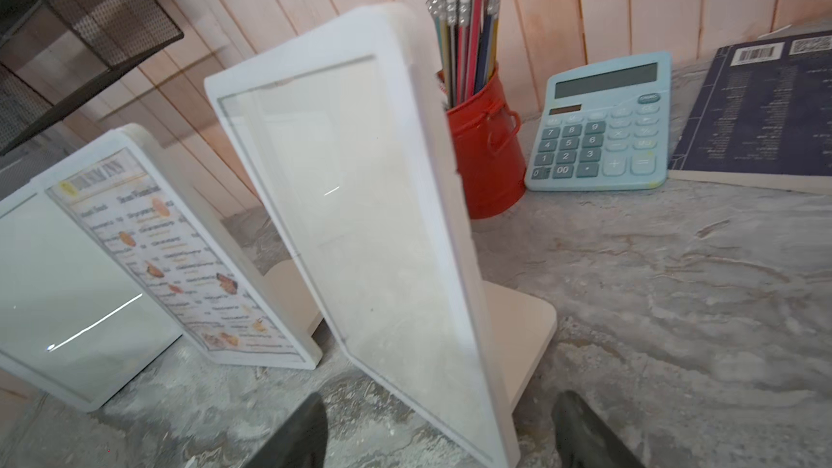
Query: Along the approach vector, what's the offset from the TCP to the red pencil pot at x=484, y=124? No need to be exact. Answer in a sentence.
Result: I'd say 22 cm.
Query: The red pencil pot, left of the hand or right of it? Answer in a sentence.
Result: That's right.
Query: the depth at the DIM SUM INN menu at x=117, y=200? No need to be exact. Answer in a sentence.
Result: The DIM SUM INN menu sits about 24 cm away.
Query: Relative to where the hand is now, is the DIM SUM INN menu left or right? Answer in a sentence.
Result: Pretty sure it's left.
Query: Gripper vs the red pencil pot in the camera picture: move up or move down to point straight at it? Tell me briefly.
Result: Up, in its own frame.
